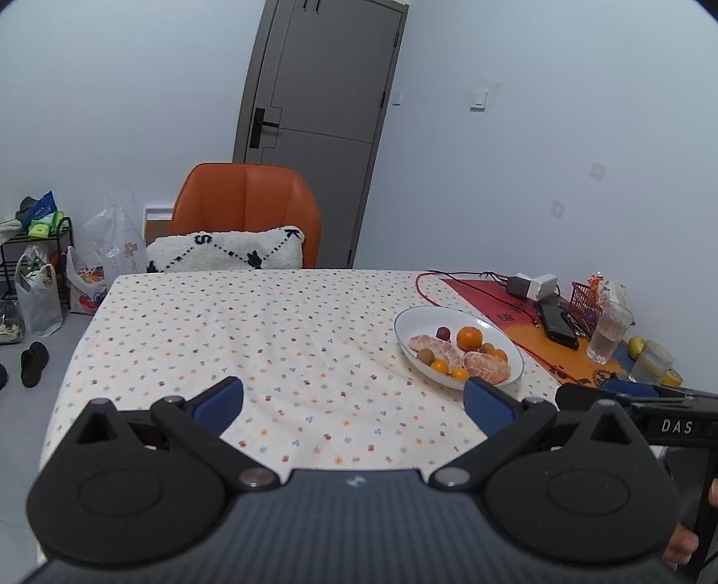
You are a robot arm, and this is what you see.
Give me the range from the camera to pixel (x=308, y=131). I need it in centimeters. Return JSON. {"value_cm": 178.5}
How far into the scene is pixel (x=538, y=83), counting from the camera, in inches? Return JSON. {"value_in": 35.9}
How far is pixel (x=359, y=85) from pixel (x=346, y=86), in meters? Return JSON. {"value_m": 0.089}
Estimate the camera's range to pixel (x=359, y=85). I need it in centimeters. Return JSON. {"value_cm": 174.5}
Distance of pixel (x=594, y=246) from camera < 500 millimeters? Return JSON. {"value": false}
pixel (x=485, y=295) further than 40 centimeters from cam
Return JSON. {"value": true}
